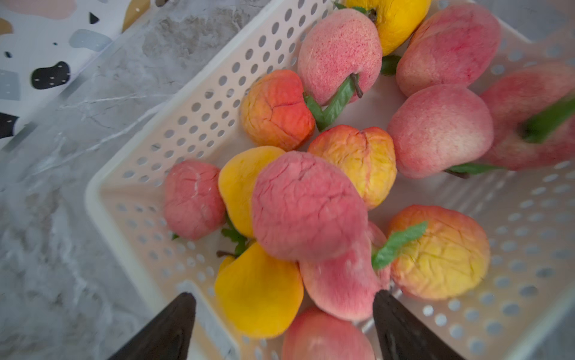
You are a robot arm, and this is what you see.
How far are you from the pink peach @ (306, 206)? Measure from the fingertips.

About 4.3 cm.

